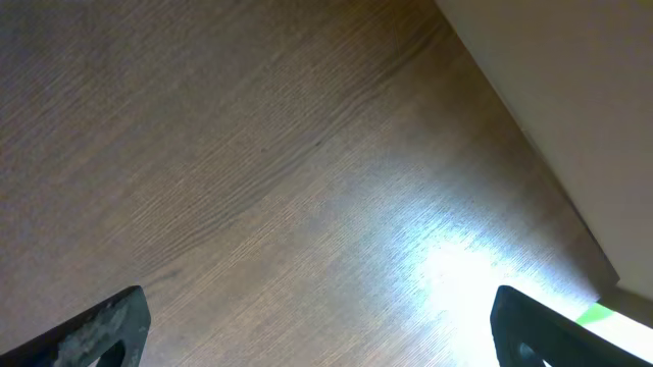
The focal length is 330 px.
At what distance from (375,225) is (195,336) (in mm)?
222

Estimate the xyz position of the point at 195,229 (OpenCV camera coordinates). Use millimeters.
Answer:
(-127, 47, 328)

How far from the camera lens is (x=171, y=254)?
0.327 meters

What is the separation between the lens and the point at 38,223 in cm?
30.4

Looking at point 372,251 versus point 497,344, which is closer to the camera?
point 497,344

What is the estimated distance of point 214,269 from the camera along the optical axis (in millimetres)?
336

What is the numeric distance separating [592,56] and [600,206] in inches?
7.24

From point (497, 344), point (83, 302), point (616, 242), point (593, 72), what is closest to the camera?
point (497, 344)

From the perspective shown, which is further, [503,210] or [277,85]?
[503,210]

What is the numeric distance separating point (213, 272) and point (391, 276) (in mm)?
190

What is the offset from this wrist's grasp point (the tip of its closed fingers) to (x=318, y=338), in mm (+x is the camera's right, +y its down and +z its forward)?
(-5, 138, 270)

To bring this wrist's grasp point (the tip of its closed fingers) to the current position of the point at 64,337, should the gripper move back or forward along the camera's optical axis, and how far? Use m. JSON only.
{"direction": "back", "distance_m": 0.030}

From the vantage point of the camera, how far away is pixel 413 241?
0.367 metres

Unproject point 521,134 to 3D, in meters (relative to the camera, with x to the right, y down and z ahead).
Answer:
(0.223, -0.054, 0.370)

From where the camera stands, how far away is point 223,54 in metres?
0.311

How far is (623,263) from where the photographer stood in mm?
383

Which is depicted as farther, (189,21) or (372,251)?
(372,251)

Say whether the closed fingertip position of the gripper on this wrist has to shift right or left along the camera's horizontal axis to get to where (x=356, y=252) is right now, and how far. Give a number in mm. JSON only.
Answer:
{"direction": "right", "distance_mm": 36}

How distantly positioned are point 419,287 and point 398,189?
119mm

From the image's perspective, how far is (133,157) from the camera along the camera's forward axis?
0.310 m

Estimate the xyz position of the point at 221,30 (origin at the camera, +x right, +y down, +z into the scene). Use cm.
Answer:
(-9.5, -14.3, 30.8)

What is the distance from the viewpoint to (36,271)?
1.014 feet

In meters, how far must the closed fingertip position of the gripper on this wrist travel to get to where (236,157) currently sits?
0.253

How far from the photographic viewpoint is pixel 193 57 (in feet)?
1.008

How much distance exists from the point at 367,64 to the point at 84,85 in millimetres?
265

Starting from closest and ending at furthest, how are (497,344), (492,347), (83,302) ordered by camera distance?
(497,344) < (83,302) < (492,347)

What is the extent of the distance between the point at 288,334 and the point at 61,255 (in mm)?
236
